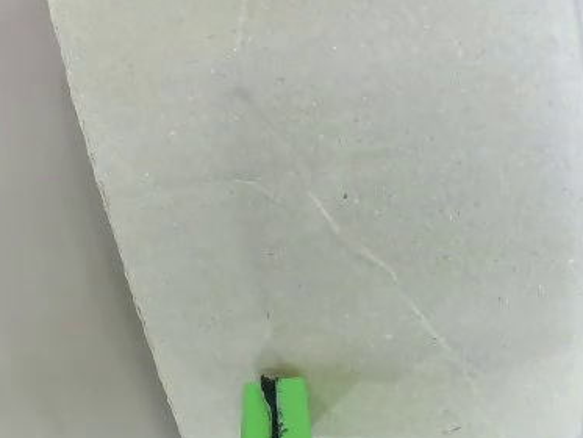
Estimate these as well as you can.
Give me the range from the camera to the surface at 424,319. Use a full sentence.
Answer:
From the viewpoint of this photo, the surface at 424,319 is 14.3cm away.
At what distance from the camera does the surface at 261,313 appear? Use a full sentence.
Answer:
The distance from the camera to the surface at 261,313 comes out to 15.0cm.
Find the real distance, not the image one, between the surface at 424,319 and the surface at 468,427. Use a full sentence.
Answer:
A string stretched from the surface at 424,319 to the surface at 468,427 would measure 3.8cm.
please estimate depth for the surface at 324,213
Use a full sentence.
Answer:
From the lens, the surface at 324,213 is about 13.9cm away.
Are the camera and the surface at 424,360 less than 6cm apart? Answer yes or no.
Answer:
No.
